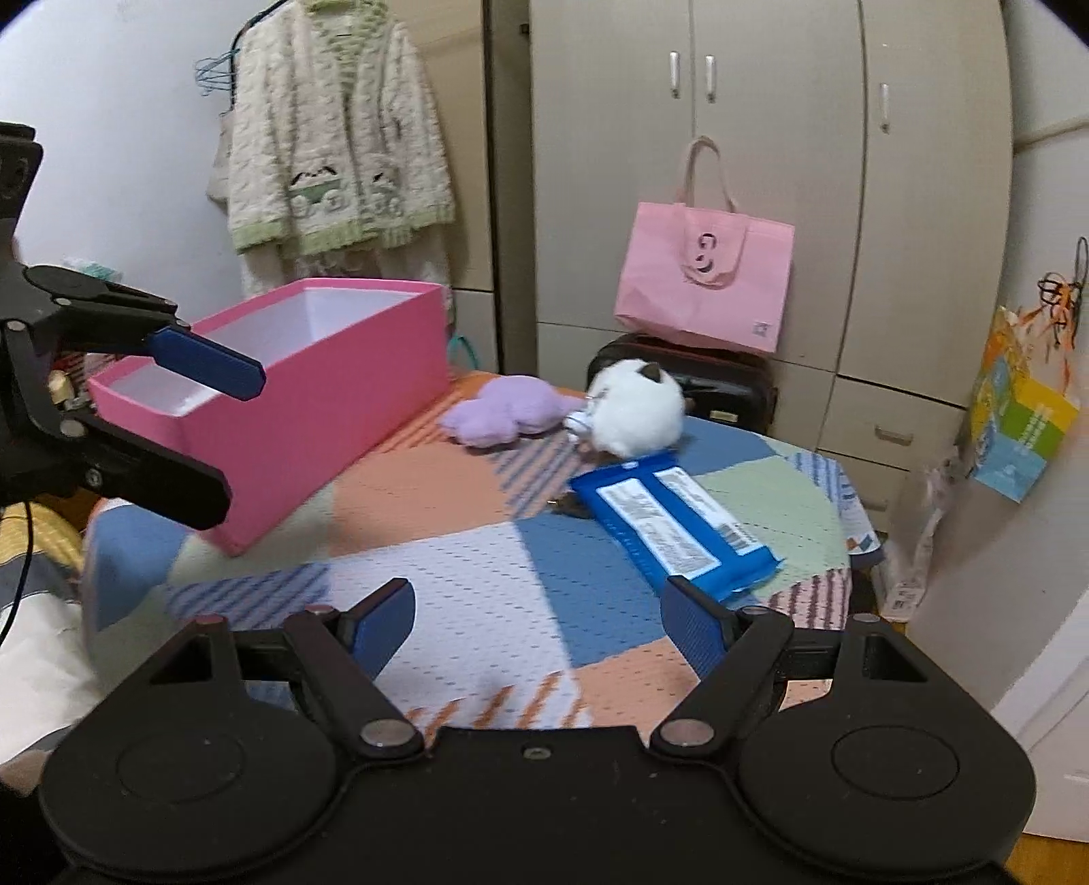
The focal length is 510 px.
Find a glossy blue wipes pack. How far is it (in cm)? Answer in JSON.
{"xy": [674, 527], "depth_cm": 29.5}
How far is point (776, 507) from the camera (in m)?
0.34
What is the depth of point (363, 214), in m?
0.98
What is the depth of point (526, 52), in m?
1.02
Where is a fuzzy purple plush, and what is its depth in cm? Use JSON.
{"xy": [508, 411], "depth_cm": 40.7}
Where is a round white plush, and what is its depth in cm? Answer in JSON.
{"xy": [636, 409], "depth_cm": 35.5}
